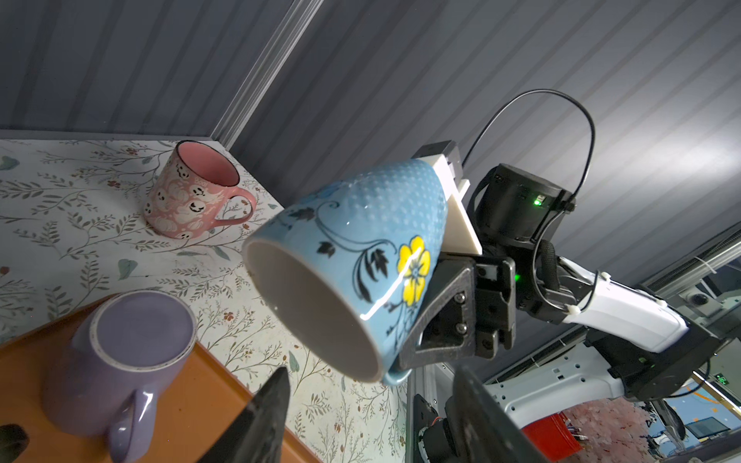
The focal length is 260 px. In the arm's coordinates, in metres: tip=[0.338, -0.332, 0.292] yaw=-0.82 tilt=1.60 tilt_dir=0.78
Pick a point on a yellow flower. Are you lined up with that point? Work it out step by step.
Yellow flower: at (415, 269)
Where the gripper would land if lowered straight down: (368, 382)
Gap right in the picture ~ -0.004 m
Gap up in the picture ~ 0.027 m
Picture right, in the arm's axes = (cos(yaw), sin(yaw)) = (cos(-0.82), sin(-0.82)) = (0.682, -0.731)
Picture up, in the arm's axes = (-sin(yaw), cos(yaw)) = (0.731, 0.682)
Move = gap right * picture right + gap up * picture up = -0.004 * (0.682, -0.731) + 0.027 * (0.731, 0.682) = (0.017, 0.021) m
Target = tip + move = (0.338, -0.332) + (0.017, 0.021) = (0.355, -0.311) m
Distance to move = sqrt(0.017**2 + 0.021**2) = 0.027 m
Lined up (within 0.02 m)? 0.027 >= 0.02, so no
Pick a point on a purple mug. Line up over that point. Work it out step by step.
Purple mug: at (120, 352)
Where the gripper would land if lowered straight down: (368, 382)
Gap right in the picture ~ -0.095 m
Gap up in the picture ~ 0.082 m
Picture right, in the arm's axes = (cos(yaw), sin(yaw)) = (cos(-0.82), sin(-0.82)) = (0.682, -0.731)
Picture up, in the arm's axes = (-sin(yaw), cos(yaw)) = (0.731, 0.682)
Move = gap right * picture right + gap up * picture up = -0.095 * (0.682, -0.731) + 0.082 * (0.731, 0.682) = (-0.005, 0.125) m
Target = tip + move = (0.338, -0.332) + (-0.005, 0.125) = (0.333, -0.207) m
Distance to move = sqrt((-0.005)**2 + 0.125**2) = 0.125 m
Lined up before moving (within 0.02 m)? 0.125 >= 0.02, so no
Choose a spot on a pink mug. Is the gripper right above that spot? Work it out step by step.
Pink mug: at (192, 192)
Where the gripper would land if lowered straight down: (368, 382)
Gap right in the picture ~ -0.173 m
Gap up in the picture ~ 0.283 m
Picture right, in the arm's axes = (cos(yaw), sin(yaw)) = (cos(-0.82), sin(-0.82)) = (0.682, -0.731)
Picture up, in the arm's axes = (-sin(yaw), cos(yaw)) = (0.731, 0.682)
Move = gap right * picture right + gap up * picture up = -0.173 * (0.682, -0.731) + 0.283 * (0.731, 0.682) = (0.089, 0.319) m
Target = tip + move = (0.338, -0.332) + (0.089, 0.319) = (0.427, -0.013) m
Distance to move = sqrt(0.089**2 + 0.319**2) = 0.331 m
Lined up (within 0.02 m)? 0.331 >= 0.02, so no
